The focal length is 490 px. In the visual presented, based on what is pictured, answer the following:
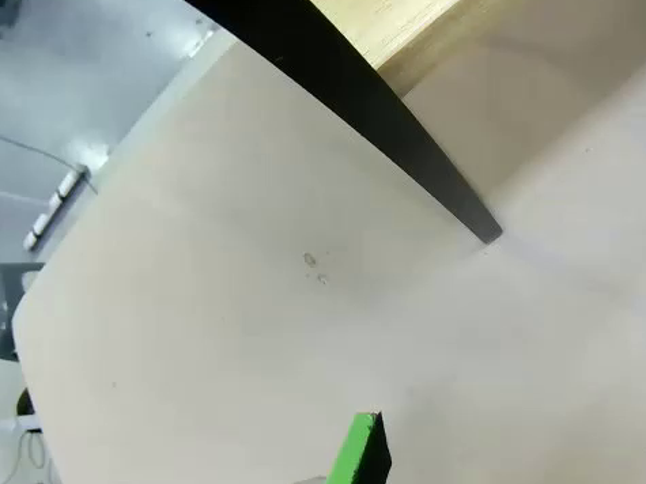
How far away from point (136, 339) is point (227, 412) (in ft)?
0.301

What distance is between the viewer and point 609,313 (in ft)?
0.645

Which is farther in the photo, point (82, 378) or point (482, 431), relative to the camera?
point (82, 378)

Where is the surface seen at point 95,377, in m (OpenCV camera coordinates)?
(-0.173, 0.099, 0.335)

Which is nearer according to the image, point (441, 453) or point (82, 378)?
point (441, 453)

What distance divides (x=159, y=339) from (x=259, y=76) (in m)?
0.184

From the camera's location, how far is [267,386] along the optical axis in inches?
10.58

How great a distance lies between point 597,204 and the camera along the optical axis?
206mm

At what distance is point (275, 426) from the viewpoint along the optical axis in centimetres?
26.2

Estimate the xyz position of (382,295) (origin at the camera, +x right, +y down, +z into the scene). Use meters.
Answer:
(0.031, 0.027, 0.248)

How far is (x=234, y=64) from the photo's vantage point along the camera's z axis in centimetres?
31.8

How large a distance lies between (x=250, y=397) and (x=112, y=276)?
14.8 centimetres

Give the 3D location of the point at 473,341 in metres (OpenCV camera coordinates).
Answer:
(0.072, 0.047, 0.223)

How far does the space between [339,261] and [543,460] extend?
14.5 cm

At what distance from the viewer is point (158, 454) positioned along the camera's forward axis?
29.7 centimetres

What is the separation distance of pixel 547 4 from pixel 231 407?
0.291 m

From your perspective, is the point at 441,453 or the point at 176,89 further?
the point at 176,89

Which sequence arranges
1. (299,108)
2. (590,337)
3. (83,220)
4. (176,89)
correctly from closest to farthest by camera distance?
1. (590,337)
2. (299,108)
3. (83,220)
4. (176,89)

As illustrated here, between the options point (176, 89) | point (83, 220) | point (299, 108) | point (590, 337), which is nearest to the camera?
point (590, 337)

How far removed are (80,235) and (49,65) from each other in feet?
6.615

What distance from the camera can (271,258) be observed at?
0.280 meters

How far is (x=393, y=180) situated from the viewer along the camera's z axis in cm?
25.4

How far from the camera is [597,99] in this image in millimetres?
211
